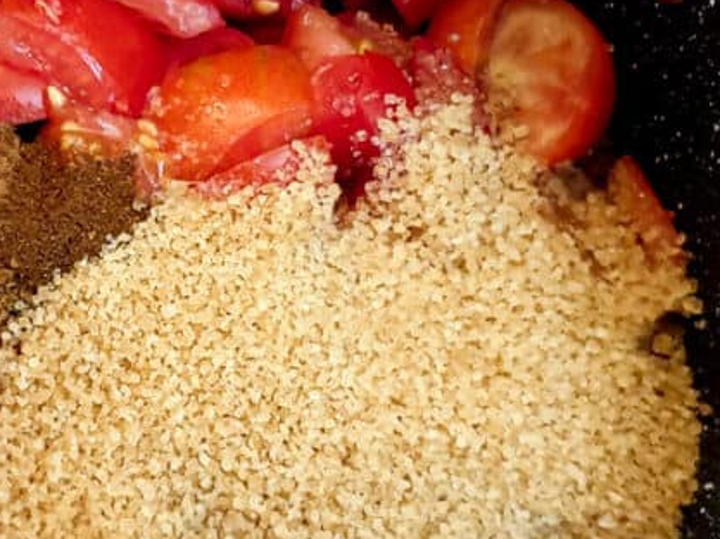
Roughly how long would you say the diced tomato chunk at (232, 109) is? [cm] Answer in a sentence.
The longest visible dimension of the diced tomato chunk at (232, 109) is 2.4 centimetres.
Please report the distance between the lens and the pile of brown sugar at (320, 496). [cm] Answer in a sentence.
The pile of brown sugar at (320, 496) has a depth from the camera of 36.3 centimetres.
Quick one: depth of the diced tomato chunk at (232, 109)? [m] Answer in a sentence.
The z-distance from the camera to the diced tomato chunk at (232, 109) is 0.375 metres.
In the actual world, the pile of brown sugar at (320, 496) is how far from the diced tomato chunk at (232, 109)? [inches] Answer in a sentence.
The segment joining the pile of brown sugar at (320, 496) and the diced tomato chunk at (232, 109) has a length of 2.3 inches.
